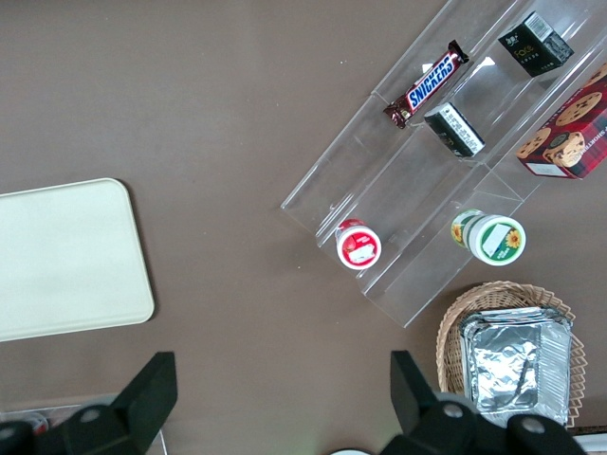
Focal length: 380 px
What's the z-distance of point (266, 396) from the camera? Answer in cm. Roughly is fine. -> 66cm
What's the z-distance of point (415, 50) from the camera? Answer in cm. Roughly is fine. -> 55cm
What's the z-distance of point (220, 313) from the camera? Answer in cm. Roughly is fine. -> 64cm
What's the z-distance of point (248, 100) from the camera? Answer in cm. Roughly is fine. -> 57cm
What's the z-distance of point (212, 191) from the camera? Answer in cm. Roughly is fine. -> 60cm
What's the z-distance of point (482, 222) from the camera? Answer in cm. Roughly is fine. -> 39cm
